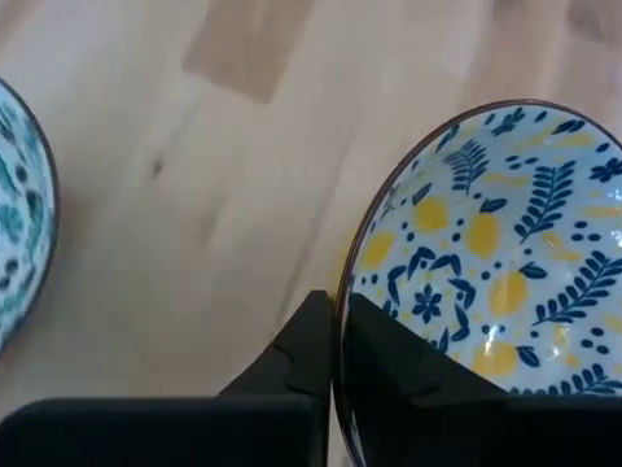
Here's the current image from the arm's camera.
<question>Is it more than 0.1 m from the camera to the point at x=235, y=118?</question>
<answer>yes</answer>
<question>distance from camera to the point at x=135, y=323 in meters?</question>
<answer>about 0.171 m</answer>
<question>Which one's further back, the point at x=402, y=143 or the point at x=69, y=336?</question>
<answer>the point at x=402, y=143</answer>
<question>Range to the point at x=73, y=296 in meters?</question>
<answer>about 0.169 m</answer>
